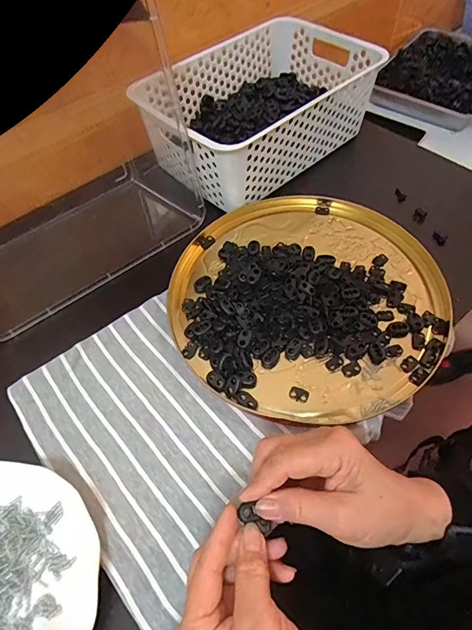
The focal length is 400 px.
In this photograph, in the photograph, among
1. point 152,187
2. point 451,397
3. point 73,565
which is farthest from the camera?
point 451,397

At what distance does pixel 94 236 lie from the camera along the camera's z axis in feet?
1.889

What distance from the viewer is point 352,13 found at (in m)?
0.951

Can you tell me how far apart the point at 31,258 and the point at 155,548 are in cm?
40.2

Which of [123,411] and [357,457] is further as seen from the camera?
[123,411]

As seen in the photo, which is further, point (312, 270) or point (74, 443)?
point (312, 270)

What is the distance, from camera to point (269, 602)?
0.791 feet

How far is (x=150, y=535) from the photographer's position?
0.326 m

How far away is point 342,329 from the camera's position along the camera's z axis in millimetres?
413

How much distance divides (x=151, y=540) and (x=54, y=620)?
82 millimetres

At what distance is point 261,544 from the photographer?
10.74 inches

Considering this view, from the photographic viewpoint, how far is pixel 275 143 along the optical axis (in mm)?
487

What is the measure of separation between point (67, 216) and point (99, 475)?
0.362 m

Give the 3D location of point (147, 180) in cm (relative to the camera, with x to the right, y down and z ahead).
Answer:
(-12.9, -19.6, 58.7)

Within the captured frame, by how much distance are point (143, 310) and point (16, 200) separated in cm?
26.9

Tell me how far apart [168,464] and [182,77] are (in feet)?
1.687

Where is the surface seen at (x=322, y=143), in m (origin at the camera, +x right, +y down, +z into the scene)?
(0.121, -0.240, 0.563)

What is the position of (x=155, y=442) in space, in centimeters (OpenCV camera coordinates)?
(-7.3, 11.7, 36.8)

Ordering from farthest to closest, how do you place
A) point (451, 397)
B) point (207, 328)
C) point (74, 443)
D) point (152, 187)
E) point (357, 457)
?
1. point (451, 397)
2. point (152, 187)
3. point (207, 328)
4. point (74, 443)
5. point (357, 457)

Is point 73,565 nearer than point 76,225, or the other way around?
point 73,565

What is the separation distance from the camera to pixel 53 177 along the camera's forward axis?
1.864ft

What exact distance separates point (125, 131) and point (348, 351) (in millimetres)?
435

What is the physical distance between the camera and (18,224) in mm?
549
